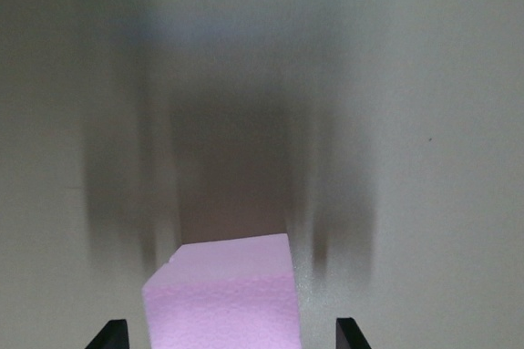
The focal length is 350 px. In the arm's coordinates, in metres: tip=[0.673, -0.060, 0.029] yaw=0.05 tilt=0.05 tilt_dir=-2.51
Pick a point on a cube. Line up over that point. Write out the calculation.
Cube: at (226, 328)
Going straight down, the gripper lands at: (233, 324)
Error right in the image ~ 0.001 m
Error up in the image ~ 0.012 m
Image right, in the arm's axes = (cos(yaw), sin(yaw)) = (cos(0.05), sin(0.05)) = (0.999, 0.050)
Image up, in the arm's axes = (-sin(yaw), cos(yaw)) = (-0.050, 0.999)
Move = error right * image right + error up * image up = 0.001 * (0.999, 0.050) + 0.012 * (-0.050, 0.999) = (0.000, 0.012) m
Target = tip + move = (0.673, -0.060) + (0.000, 0.012) = (0.673, -0.048) m
Distance to move = sqrt(0.000**2 + 0.012**2) = 0.012 m
Lined up before moving (within 0.02 m)? 0.012 < 0.02, so yes
